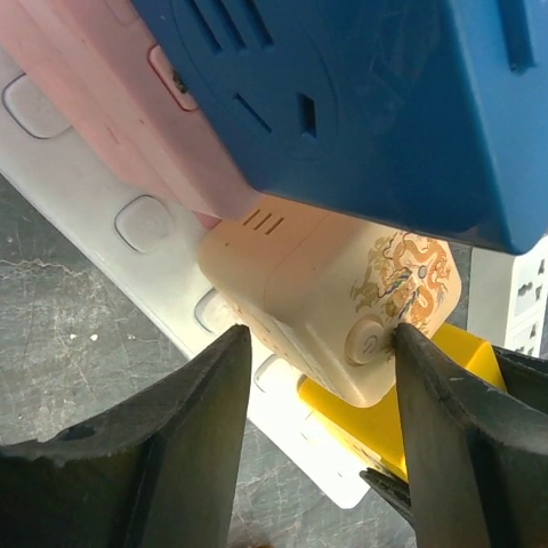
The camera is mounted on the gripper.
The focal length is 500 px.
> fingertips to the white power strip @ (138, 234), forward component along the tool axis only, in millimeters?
23 millimeters
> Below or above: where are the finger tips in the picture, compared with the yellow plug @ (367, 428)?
above
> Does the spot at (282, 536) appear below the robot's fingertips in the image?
yes
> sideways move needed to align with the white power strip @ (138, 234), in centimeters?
left: 5.4 centimeters
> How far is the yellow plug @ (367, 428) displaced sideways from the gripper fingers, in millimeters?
right: 17 millimeters
